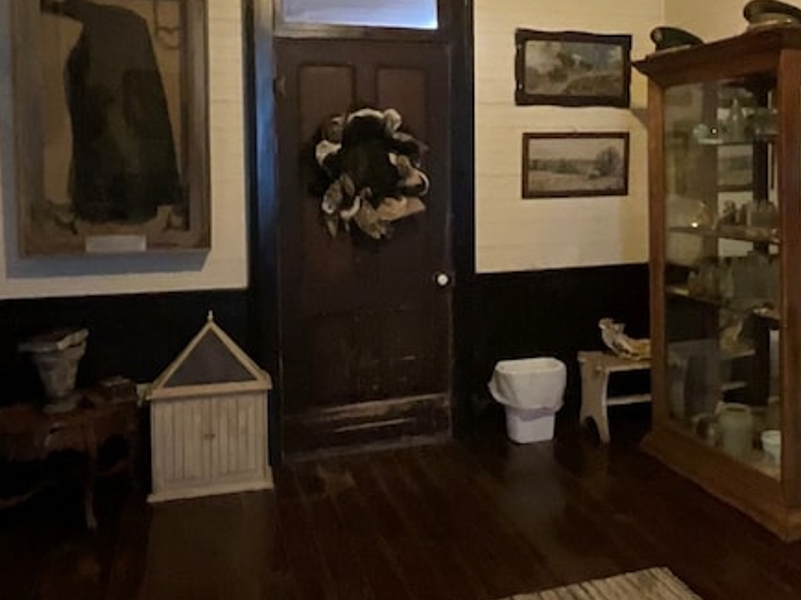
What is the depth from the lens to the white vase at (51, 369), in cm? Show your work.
Opposite edges: (56, 329), (56, 412)
Real size across the view ≈ 33.9 cm
Size in pixels = 412 − 329 = 83 px
Focal length ≈ 820 px
Distance from the camera = focal length × real size / size in pixels = 820 × 33.9 / 83 = 334.9 cm
